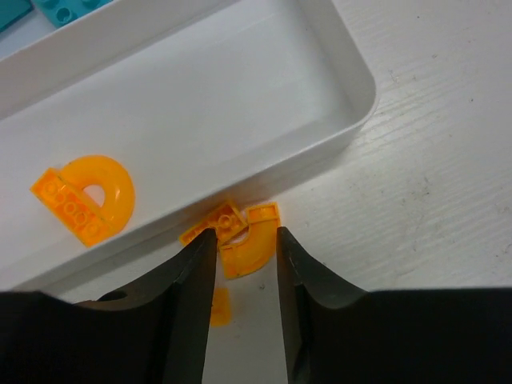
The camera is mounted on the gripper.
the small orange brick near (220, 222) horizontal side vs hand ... left
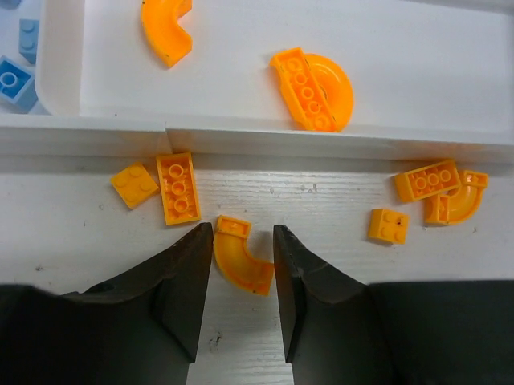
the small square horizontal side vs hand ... left
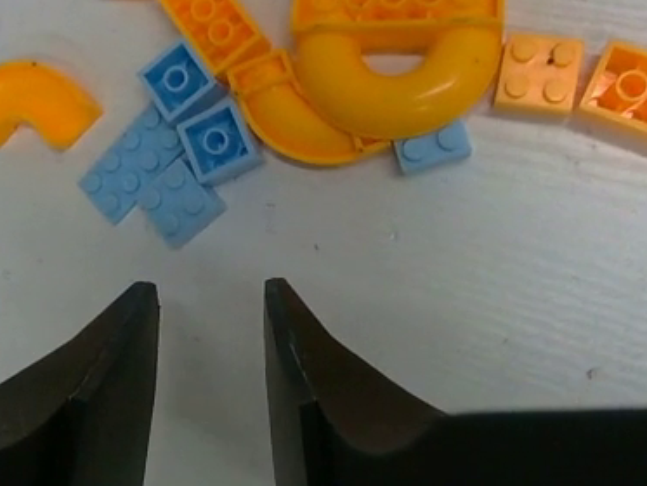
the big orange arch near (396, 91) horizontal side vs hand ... right
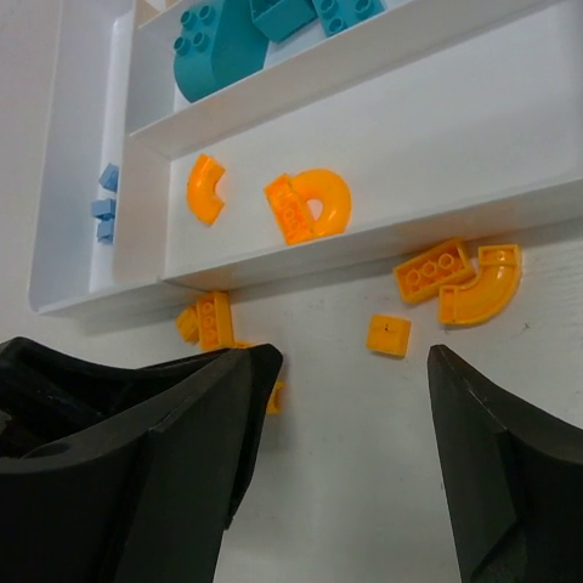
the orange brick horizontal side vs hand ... right
